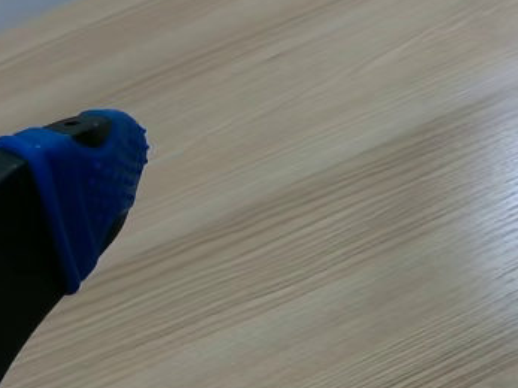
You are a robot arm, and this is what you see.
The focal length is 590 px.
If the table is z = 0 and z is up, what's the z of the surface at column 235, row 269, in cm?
0.0 centimeters
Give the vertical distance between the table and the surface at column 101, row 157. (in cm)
24.8 centimeters
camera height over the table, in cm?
31.2 centimeters
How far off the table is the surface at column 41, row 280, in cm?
24.3 centimeters
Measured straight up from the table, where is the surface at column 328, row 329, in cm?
0.0 centimeters
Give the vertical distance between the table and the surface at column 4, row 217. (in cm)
25.7 centimeters
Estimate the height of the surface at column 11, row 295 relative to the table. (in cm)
24.8 centimeters
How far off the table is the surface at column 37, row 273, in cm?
24.5 centimeters
